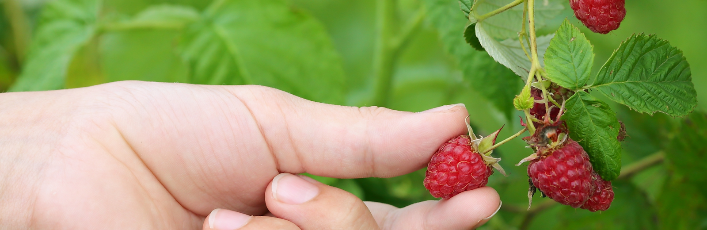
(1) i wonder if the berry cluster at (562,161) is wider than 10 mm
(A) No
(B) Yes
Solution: B
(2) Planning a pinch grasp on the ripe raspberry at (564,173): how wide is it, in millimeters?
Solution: 19 mm.
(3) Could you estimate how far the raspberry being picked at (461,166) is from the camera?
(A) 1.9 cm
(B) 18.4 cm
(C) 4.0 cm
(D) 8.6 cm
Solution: B
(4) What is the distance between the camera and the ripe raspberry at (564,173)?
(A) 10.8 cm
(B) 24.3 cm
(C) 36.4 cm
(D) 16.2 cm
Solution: D
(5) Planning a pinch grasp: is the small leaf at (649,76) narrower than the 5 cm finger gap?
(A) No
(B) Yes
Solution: B
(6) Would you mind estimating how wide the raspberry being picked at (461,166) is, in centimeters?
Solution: 1.7 cm.
